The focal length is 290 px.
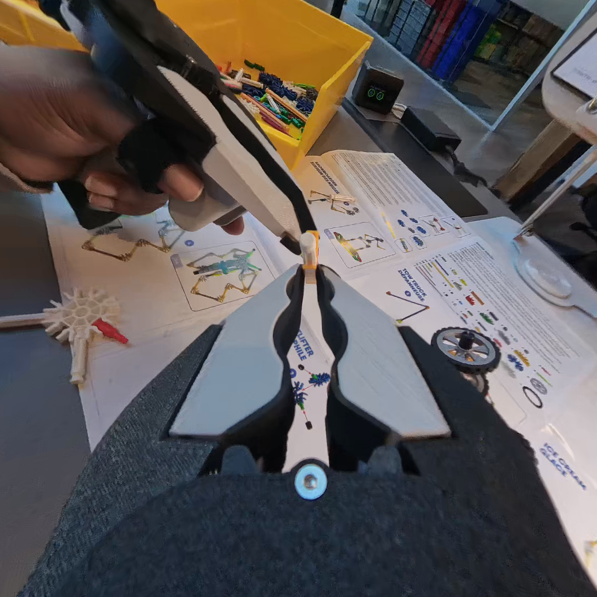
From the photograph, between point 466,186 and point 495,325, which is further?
point 466,186

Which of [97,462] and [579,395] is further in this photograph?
[579,395]

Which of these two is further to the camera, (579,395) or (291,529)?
(579,395)

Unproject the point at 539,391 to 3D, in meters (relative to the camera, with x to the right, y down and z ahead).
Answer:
(0.219, 0.084, 0.245)

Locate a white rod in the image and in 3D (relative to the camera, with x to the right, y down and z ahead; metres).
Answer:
(308, 245), at (0.005, -0.024, 0.130)

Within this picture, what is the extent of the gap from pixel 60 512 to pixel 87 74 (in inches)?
7.95

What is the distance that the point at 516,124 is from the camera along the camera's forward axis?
3.617 meters

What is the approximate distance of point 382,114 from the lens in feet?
1.766

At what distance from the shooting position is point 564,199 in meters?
2.603

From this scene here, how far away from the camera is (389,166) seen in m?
0.414

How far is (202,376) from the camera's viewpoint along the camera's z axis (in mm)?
78

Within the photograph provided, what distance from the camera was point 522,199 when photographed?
167.0cm

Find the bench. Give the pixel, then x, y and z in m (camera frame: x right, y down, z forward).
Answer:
(17, 287), at (-0.172, -0.007, 0.188)

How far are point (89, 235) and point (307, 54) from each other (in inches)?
17.47

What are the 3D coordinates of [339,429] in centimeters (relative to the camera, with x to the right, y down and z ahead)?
(1.1, 3.5, 7.5)

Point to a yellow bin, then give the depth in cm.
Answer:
(268, 29), 44.0 cm

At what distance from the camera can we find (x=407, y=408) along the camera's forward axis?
67 millimetres

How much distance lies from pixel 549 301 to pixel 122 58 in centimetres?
44.1

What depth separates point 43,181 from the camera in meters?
0.176

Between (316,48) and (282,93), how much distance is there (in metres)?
0.106
